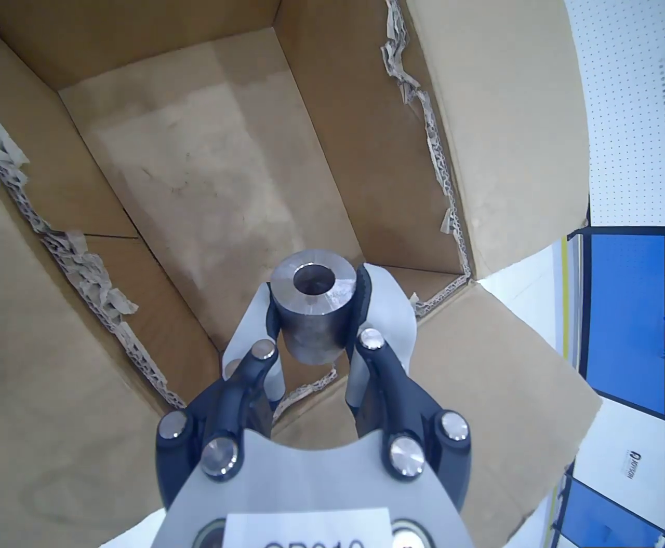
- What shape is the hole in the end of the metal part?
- Round
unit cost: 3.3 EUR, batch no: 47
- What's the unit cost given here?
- 3.3 EUR
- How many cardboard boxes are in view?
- There is one cardboard box in view.
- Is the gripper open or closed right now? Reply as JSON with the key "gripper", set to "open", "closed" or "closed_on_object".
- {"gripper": "closed_on_object"}
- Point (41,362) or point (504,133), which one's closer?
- point (41,362)
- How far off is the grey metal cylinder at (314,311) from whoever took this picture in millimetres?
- 102mm
